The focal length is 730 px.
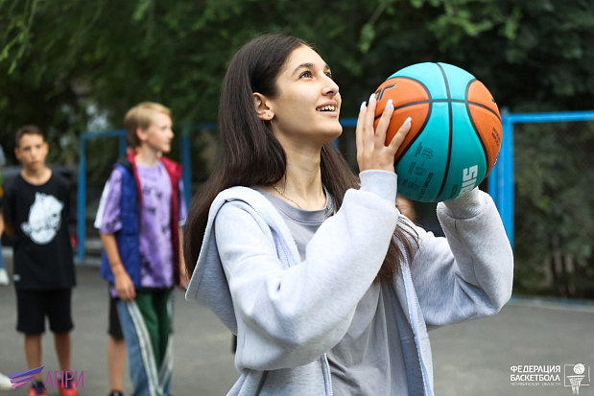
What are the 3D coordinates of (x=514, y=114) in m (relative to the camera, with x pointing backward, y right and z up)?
(-9.81, 2.94, 1.13)

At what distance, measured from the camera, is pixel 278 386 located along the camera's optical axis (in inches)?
79.7

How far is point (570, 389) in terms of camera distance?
5820 mm

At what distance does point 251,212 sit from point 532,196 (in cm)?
797

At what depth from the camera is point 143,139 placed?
207 inches

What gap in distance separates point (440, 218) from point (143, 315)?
3189 mm

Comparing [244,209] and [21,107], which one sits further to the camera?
[21,107]

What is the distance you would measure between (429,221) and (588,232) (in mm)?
1990

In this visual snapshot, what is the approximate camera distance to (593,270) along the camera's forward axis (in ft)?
31.1

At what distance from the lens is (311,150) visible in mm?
2381

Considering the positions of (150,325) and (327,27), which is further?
(327,27)

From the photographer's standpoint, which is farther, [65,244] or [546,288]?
[546,288]

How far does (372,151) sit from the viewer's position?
1977mm

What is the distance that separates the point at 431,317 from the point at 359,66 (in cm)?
790

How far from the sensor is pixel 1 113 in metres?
10.6

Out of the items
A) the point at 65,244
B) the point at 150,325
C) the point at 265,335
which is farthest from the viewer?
the point at 65,244

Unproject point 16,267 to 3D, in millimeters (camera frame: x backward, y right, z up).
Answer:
(-5699, -2194, -541)

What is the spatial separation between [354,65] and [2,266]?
18.0 feet

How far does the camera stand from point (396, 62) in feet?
34.5

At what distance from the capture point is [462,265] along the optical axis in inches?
88.8

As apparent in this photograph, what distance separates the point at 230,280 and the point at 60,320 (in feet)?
13.7

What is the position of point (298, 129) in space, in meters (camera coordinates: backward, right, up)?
(-2.30, 0.01, 0.22)

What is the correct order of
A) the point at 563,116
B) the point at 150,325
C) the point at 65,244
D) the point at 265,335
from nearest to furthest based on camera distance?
1. the point at 265,335
2. the point at 150,325
3. the point at 65,244
4. the point at 563,116
